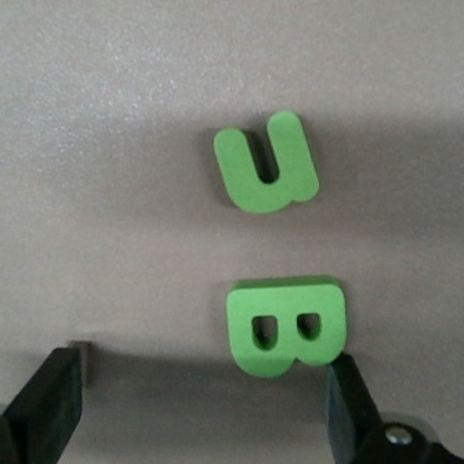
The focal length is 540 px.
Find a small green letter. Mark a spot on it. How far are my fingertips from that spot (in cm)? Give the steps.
Where the fingertips would meet: at (201, 386), depth ≈ 16.4 cm
Small green letter: at (303, 308), depth ≈ 14.2 cm
Ahead = object depth - fingertip depth = 14.2 - 16.4 = -2.2 cm
Right of the fingertips ≈ 2.8 cm
Down from the fingertips ≈ -2.9 cm
Total distance = √(ahead² + right² + down²) = √((-2.2)² + 2.8² + (-2.9)²) = 4.6 cm
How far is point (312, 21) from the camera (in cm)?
14.2
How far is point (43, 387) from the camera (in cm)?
13.0
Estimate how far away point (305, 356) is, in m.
0.143
